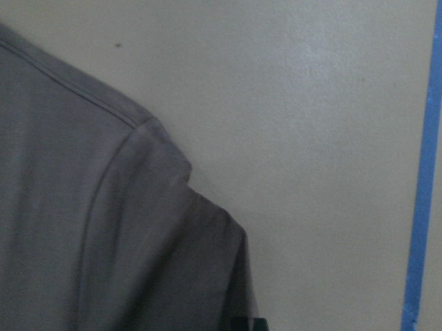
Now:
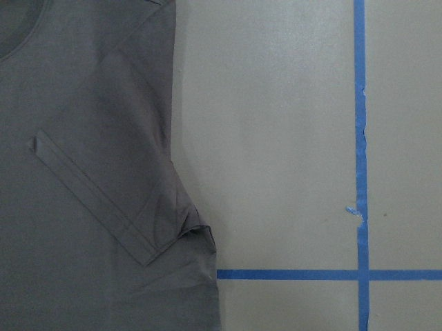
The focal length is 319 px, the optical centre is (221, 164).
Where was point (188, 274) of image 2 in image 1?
out of view
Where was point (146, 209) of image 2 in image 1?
out of view
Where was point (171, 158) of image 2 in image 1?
out of view
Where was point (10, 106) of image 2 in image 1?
out of view
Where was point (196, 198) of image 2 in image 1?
out of view
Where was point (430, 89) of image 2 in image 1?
out of view
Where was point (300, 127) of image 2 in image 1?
out of view
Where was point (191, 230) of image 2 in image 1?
out of view
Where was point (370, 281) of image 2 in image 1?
out of view
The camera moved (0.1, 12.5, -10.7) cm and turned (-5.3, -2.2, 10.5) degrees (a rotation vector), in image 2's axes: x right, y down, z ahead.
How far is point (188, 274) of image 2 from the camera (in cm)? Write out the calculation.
Same point in image 1: out of view, so can't triangulate
Depth by eye ≈ 31.1 cm
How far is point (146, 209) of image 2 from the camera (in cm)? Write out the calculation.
Same point in image 1: out of view, so can't triangulate
Depth by eye ≈ 31.6 cm
